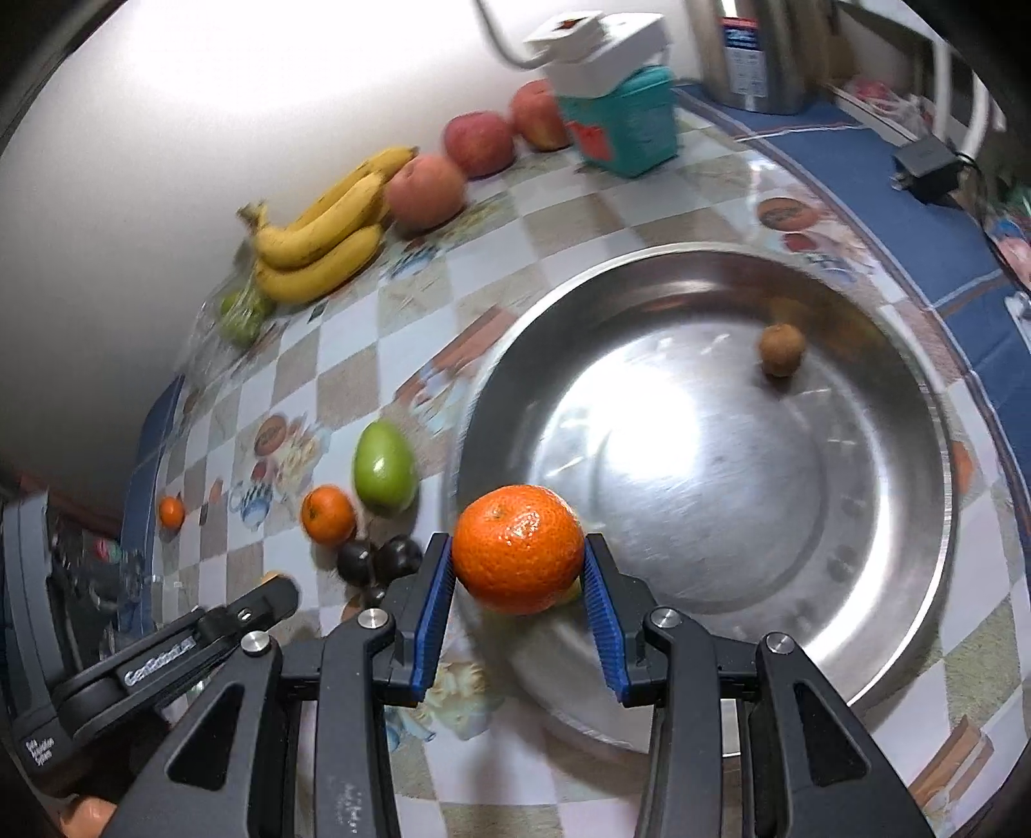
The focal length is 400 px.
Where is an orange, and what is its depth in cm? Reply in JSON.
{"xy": [519, 548], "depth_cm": 10.2}
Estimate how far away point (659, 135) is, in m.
0.22
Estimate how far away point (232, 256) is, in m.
0.41
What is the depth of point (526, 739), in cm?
14.6
